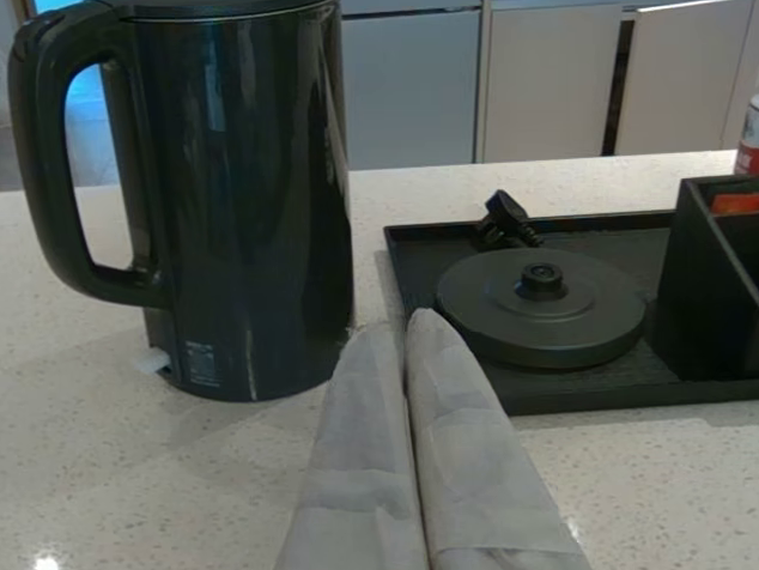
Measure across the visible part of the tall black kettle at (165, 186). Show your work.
Physical span ≈ 17.4 cm
Endpoints: (26, 193), (346, 178)
Span in pixels = √((346 - 26)² + (193 - 178)²) = 320 px
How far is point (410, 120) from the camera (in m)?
1.883
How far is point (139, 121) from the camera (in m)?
0.395
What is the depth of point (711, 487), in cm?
40.8
